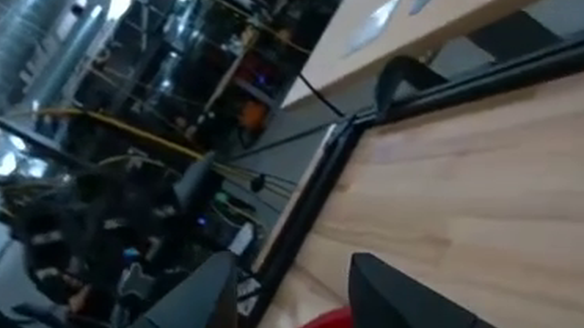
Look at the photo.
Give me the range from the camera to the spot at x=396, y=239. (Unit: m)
0.518
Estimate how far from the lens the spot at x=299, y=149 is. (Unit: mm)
2998
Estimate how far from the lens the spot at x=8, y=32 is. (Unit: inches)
136.8
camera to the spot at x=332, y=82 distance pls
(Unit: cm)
91.2
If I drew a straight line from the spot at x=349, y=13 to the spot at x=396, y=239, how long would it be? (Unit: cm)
72.4
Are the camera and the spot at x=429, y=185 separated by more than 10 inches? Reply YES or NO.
YES.
